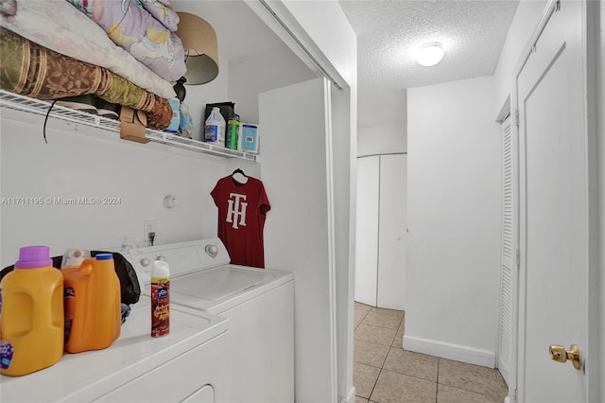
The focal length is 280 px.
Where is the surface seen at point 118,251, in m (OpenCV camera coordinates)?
(-1.03, 0.28, 1.56)

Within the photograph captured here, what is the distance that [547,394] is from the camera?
115 cm

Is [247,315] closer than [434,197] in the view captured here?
Yes

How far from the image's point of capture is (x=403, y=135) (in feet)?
13.8

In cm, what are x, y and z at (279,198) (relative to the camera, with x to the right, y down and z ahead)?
(-16, -2, 196)

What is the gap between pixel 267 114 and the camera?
2.00 meters

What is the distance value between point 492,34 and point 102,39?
8.17 feet

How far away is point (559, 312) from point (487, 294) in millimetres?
1805

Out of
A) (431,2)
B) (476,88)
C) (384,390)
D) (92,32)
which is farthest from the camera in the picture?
(476,88)

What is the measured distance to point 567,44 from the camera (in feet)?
3.19

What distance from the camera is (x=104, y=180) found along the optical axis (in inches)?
61.1

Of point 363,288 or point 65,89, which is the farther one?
point 363,288

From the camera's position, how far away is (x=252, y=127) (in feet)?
7.07

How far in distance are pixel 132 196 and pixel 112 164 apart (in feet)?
0.72

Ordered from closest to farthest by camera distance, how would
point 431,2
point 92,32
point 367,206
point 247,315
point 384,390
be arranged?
point 92,32, point 247,315, point 431,2, point 384,390, point 367,206

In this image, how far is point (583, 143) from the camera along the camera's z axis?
33.4 inches

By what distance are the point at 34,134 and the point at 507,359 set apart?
3.54 meters

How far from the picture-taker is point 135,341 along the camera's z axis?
860 mm

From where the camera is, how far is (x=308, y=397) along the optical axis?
1.84 metres

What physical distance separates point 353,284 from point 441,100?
2.08 meters

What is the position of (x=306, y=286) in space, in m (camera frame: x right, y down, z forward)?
(0.03, 0.56, 1.85)

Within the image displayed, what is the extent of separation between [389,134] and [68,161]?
3924 millimetres

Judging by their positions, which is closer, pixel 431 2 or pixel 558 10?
pixel 558 10
